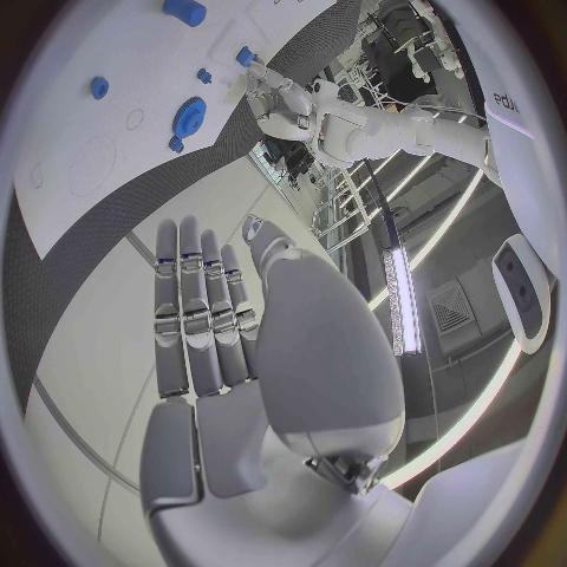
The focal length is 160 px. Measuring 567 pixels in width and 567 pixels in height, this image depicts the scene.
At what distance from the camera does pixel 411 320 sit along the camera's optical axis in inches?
18.36

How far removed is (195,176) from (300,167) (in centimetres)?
173.4

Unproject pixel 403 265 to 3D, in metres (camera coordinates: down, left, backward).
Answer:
(-0.059, -0.519, -0.539)

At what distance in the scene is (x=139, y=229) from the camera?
0.79m

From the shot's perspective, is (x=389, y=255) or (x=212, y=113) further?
(x=389, y=255)

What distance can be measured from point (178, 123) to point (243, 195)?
1.08 metres

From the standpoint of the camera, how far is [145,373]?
789 millimetres

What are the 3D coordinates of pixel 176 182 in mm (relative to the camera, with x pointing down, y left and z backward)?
(-195, 247, -310)

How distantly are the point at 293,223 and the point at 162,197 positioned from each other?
1156 millimetres

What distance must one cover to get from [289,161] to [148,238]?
1.63 m

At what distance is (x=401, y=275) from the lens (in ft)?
1.77

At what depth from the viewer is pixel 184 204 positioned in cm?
95.1

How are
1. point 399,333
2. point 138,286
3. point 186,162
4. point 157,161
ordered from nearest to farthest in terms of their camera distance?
point 157,161
point 186,162
point 399,333
point 138,286

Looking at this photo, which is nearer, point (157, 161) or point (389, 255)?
point (157, 161)

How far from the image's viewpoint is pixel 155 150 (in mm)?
169

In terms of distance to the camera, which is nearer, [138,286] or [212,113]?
[212,113]

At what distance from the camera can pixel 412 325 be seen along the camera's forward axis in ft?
1.50

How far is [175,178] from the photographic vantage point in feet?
0.96

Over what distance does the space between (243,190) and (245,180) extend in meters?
0.08

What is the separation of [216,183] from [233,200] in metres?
0.17

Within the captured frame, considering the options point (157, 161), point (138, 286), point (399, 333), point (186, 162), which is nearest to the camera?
point (157, 161)

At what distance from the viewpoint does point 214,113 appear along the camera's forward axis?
222 millimetres

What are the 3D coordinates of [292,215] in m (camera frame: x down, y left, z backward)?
(-0.472, -0.121, -1.340)
